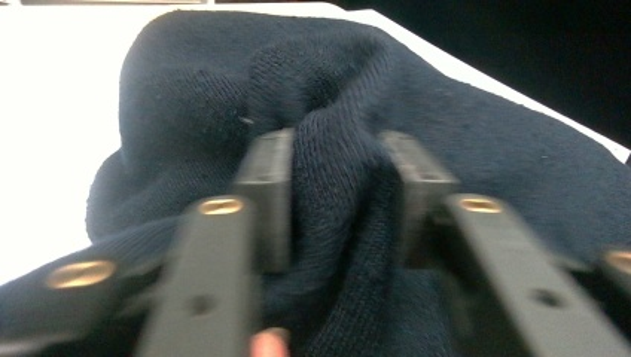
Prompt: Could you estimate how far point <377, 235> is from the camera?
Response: 4.2 in, roughly.

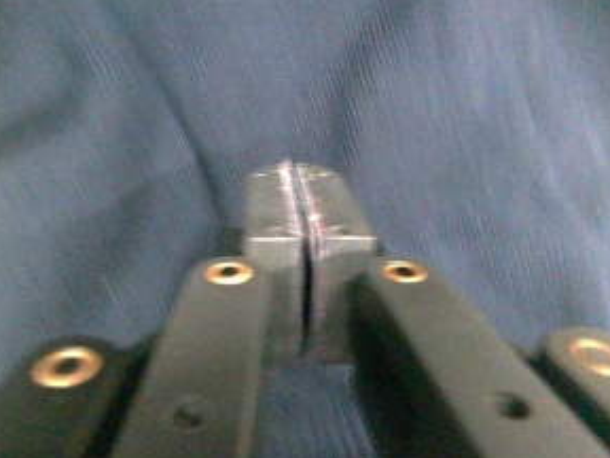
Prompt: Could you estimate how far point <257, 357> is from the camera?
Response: 2.4 in, roughly.

